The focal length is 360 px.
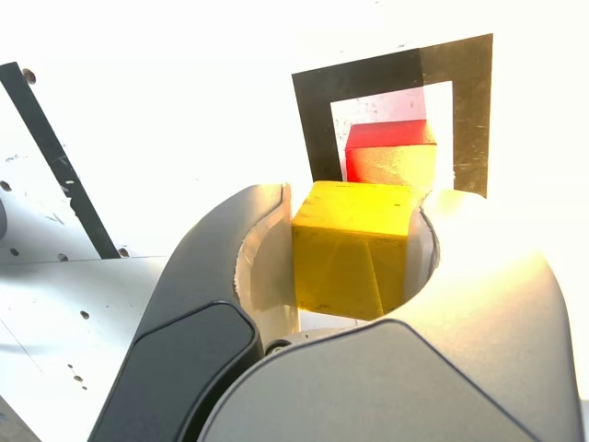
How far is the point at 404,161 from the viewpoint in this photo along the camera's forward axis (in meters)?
0.16

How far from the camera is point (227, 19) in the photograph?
18.5 cm

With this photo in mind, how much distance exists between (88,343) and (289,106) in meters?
0.32

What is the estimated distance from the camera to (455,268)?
71mm

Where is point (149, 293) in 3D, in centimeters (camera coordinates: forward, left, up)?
(30.5, 12.1, -6.1)

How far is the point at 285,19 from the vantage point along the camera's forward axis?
18.0cm

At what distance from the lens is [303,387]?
0.180ft

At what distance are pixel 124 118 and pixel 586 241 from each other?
286 mm

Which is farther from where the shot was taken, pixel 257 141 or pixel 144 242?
pixel 144 242

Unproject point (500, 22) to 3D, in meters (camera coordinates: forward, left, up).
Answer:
(0.162, -0.095, 0.091)

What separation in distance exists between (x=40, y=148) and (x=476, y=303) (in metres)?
0.29

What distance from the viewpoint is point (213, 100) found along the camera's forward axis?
0.684ft

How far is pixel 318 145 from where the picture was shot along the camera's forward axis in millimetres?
208

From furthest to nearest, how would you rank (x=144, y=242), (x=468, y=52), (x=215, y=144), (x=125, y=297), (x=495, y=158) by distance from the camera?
1. (x=125, y=297)
2. (x=144, y=242)
3. (x=215, y=144)
4. (x=495, y=158)
5. (x=468, y=52)

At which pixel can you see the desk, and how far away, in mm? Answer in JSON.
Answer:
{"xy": [185, 110], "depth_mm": 215}

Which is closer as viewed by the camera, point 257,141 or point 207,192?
point 257,141

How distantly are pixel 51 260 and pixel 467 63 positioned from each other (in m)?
0.34

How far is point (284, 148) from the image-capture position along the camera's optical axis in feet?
0.70
